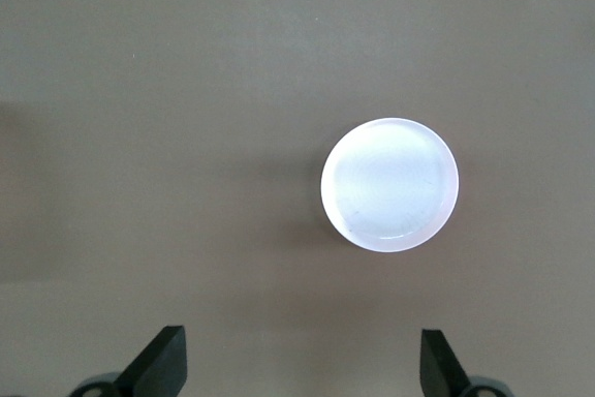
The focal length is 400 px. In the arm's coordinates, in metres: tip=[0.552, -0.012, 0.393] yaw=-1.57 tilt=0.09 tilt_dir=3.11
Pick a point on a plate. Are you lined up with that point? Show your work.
Plate: at (388, 176)
Where the gripper would land: (322, 177)
Error right in the picture ≈ 0.090 m
Error up in the picture ≈ 0.000 m
Picture right, in the arm's axes = (cos(yaw), sin(yaw)) = (cos(-1.57), sin(-1.57)) = (0.001, -1.000)
Picture up, in the arm's axes = (-sin(yaw), cos(yaw)) = (1.000, 0.001)
Move = error right × picture right + error up × picture up = 0.090 × (0.001, -1.000) + 0.000 × (1.000, 0.001) = (0.000, -0.090) m
New position = tip + move = (0.552, -0.012) + (0.000, -0.090) = (0.552, -0.102) m
Length of the move = √(0.000² + (-0.090)²) = 0.090 m
Lined up (within 0.02 m)? 0.090 ≥ 0.02, so no
